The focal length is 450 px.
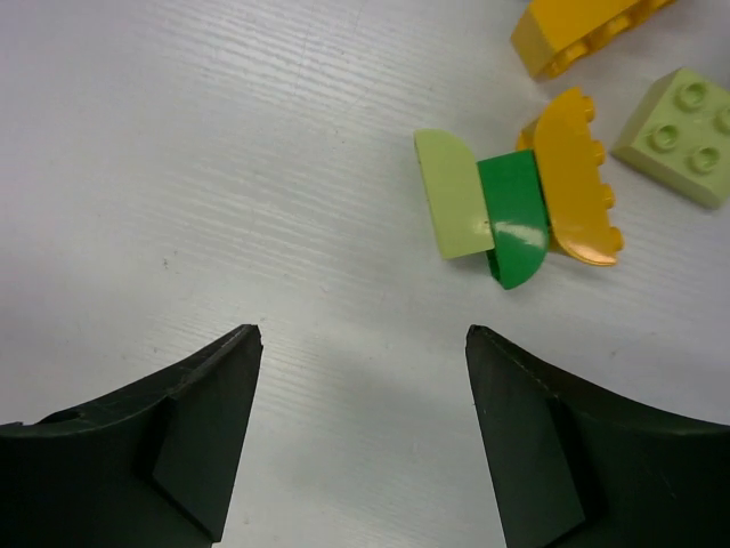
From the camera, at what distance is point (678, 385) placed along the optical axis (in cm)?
18.8

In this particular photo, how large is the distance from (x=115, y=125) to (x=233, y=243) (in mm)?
76

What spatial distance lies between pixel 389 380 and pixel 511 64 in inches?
5.63

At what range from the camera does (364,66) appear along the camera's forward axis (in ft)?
0.611

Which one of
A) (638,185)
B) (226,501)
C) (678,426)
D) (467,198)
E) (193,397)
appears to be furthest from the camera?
(638,185)

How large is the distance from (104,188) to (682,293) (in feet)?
0.847

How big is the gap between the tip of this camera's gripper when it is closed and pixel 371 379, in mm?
63

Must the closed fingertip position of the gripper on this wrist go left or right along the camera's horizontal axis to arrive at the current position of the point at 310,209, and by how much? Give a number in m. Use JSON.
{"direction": "left", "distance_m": 0.022}

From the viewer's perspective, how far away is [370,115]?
0.189m

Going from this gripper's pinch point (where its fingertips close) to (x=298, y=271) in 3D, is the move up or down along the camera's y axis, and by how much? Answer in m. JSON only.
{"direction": "up", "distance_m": 0.021}

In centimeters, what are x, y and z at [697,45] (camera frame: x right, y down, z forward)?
(12.9, -8.7, 17.0)

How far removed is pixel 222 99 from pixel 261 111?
18mm

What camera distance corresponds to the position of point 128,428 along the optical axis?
0.070 meters

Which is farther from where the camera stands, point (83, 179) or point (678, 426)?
point (83, 179)

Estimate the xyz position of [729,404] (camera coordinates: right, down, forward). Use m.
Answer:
(0.155, 0.056, 0.187)

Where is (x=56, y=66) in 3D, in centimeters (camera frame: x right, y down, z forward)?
(-13.9, -9.4, 20.3)

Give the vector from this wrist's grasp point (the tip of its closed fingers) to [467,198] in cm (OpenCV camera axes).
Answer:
(3.7, -4.7, 1.0)

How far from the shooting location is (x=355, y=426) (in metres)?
0.209

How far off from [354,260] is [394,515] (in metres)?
0.123

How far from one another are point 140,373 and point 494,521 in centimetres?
18.3

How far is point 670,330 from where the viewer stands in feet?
0.609

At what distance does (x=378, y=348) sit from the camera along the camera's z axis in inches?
7.97

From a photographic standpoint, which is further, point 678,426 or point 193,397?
point 193,397

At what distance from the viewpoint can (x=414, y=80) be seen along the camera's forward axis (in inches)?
7.26

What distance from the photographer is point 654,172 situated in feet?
0.560

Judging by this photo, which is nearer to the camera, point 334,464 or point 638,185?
point 638,185

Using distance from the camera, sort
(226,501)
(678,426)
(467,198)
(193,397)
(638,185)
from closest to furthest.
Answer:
(678,426), (193,397), (226,501), (467,198), (638,185)
